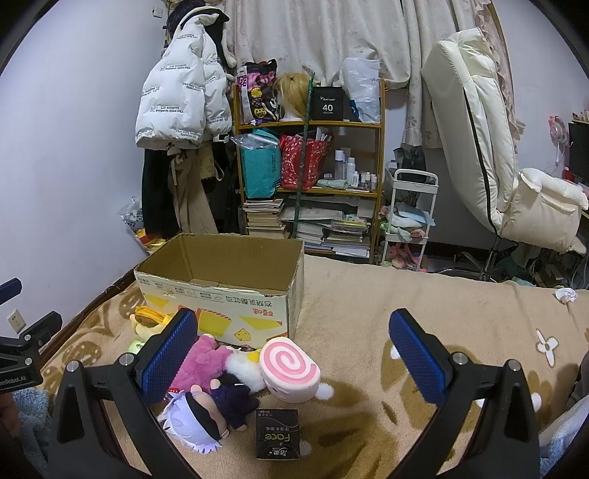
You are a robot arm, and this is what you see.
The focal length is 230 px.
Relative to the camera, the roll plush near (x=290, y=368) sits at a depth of 22.5 cm.
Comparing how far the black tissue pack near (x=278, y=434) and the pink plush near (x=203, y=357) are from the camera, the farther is the pink plush.
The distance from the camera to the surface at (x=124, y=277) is 104.0 cm.
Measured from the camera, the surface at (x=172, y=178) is 94.8 cm away.
